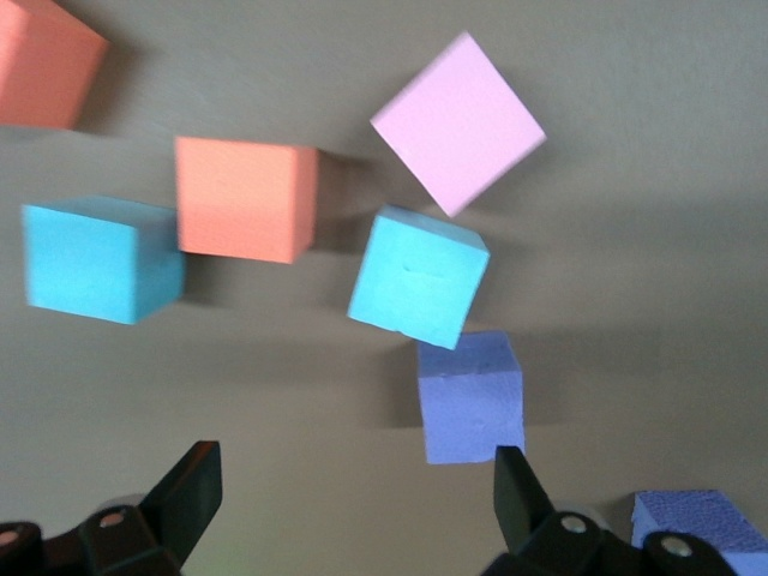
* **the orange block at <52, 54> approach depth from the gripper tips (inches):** 3.9
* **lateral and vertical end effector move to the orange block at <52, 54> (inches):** 6.7 to the left and 7.2 up
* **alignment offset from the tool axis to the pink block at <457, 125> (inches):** 1.7 to the right and 5.4 up
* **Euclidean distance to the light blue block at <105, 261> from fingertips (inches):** 7.5
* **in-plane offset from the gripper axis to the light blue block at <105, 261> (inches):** 5.8 to the left and 2.8 up
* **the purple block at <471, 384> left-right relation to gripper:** right
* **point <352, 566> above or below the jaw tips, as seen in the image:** below
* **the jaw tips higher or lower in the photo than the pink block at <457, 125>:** lower
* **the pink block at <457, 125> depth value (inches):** 8.7
